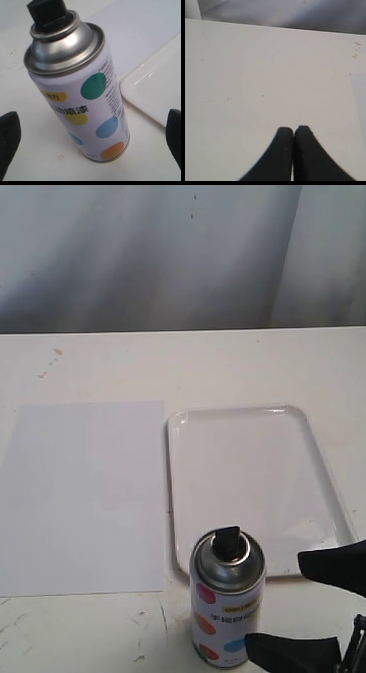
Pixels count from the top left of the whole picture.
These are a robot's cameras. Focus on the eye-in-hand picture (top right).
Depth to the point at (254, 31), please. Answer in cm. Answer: 68.7 cm
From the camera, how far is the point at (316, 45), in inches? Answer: 25.1 in
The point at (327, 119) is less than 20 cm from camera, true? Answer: no
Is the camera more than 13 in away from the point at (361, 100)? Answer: yes
